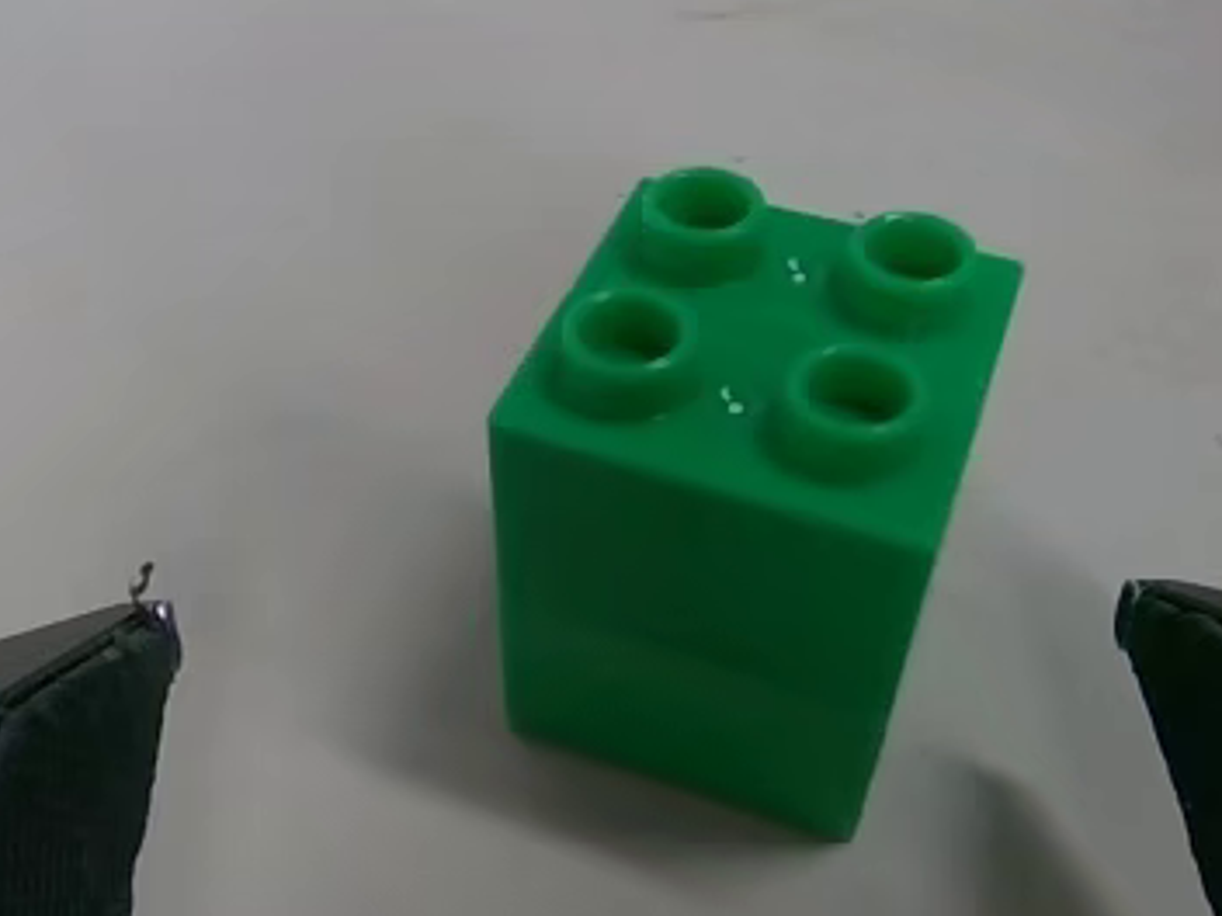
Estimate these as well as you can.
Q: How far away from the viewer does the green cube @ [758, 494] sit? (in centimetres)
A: approximately 8.9 cm
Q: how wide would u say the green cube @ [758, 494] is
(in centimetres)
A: approximately 3.1 cm
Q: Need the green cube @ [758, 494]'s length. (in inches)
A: approximately 1.8 in
